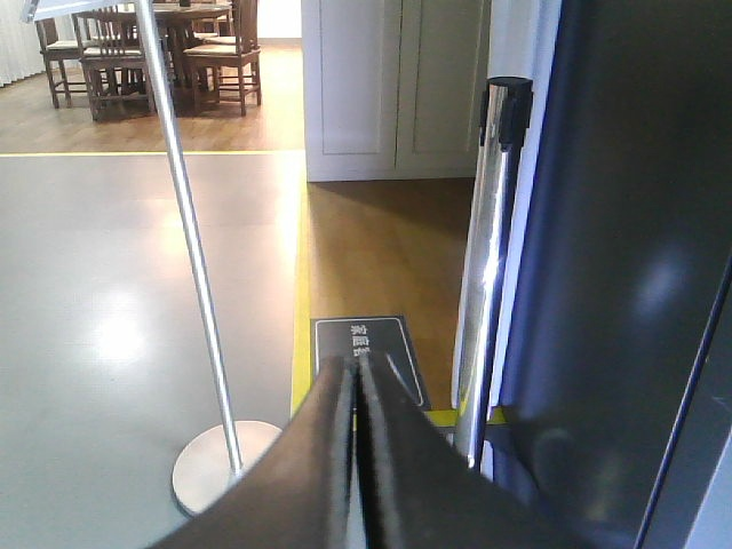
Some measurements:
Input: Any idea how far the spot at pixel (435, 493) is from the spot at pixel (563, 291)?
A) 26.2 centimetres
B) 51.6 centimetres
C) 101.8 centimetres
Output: C)
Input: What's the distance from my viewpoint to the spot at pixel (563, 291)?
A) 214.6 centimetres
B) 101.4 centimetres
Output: B)
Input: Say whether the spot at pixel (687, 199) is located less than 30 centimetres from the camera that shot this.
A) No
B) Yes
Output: A)
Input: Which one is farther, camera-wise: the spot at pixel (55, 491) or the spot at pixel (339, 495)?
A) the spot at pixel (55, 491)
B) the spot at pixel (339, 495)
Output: A)
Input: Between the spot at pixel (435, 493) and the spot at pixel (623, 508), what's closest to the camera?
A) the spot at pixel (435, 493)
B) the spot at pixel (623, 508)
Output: A)
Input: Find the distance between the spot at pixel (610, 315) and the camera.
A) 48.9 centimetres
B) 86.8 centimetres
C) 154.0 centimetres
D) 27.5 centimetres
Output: B)
